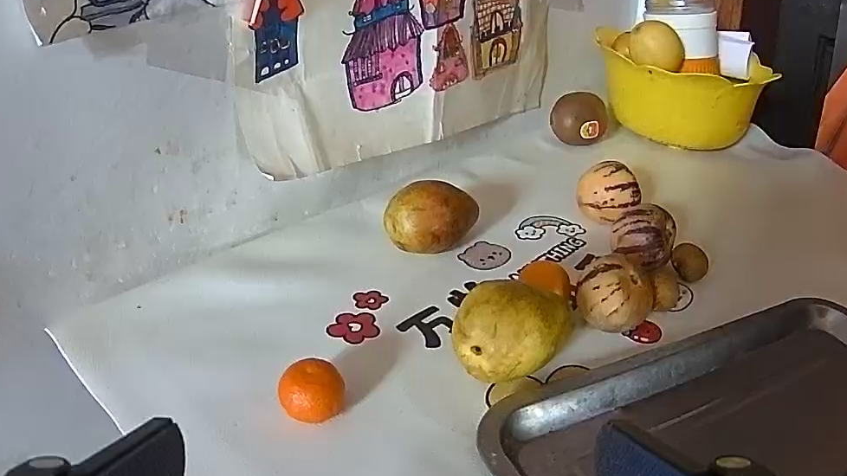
Q: If the small orange seen at x=313, y=385 is your reference, is the yellow bowl seen at x=674, y=107 up or down in this image?
A: up
Q: Pick the yellow bowl seen at x=674, y=107 as your reference: is the small orange seen at x=313, y=385 to the left or to the right in the frame?
A: left
Q: In the image, should the yellow bowl seen at x=674, y=107 move up or down to reach the metal tray seen at x=774, y=385?
A: down
Q: The gripper's maximum opening is 20 millimeters. Is the small orange seen at x=313, y=385 narrow enough to go between the fingers? Reply YES or NO.
A: NO
